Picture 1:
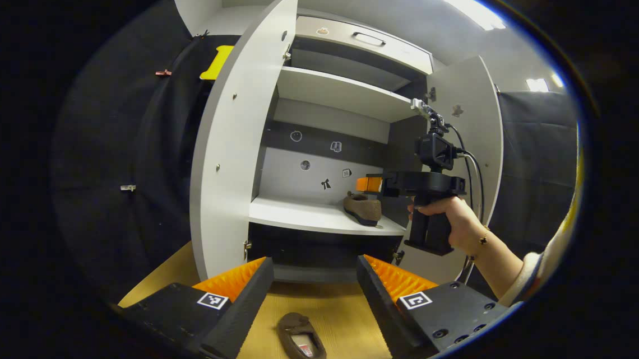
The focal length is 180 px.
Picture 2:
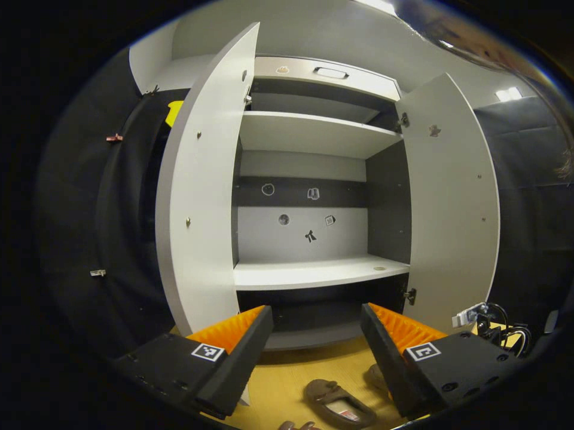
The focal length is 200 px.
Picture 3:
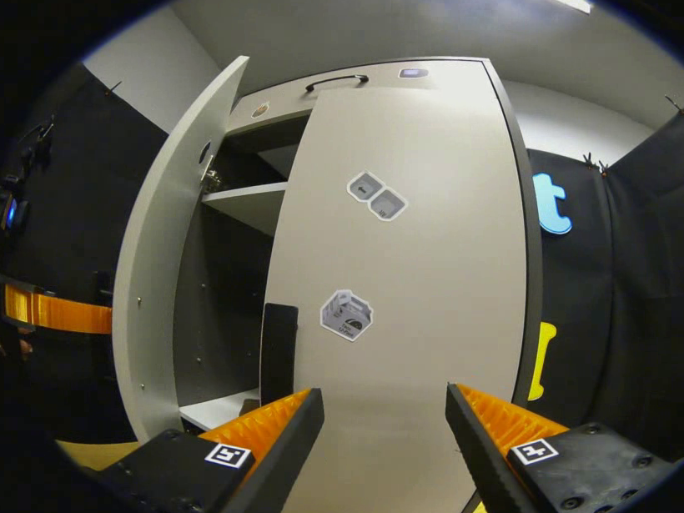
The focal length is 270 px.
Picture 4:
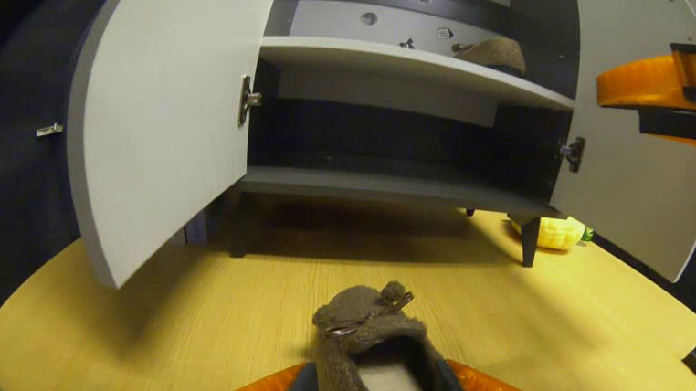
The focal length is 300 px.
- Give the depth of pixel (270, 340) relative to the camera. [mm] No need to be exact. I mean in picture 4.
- 247 mm
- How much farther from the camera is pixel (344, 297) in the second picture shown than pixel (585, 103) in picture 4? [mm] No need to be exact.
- 347 mm
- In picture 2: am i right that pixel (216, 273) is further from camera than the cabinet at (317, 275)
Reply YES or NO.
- NO
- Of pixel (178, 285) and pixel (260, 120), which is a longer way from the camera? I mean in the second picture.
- pixel (260, 120)
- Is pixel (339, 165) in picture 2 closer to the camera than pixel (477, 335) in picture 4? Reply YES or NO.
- NO
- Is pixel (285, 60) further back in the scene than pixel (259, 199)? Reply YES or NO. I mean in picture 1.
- NO
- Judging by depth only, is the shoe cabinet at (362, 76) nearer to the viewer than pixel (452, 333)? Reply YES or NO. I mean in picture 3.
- NO
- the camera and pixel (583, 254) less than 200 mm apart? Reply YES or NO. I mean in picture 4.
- NO
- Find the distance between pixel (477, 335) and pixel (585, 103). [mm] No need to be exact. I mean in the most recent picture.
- 409 mm
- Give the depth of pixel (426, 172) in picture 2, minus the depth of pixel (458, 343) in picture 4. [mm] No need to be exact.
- 131 mm
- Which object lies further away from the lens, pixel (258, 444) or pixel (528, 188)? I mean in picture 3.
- pixel (528, 188)
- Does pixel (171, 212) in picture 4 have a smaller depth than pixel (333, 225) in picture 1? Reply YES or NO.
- YES
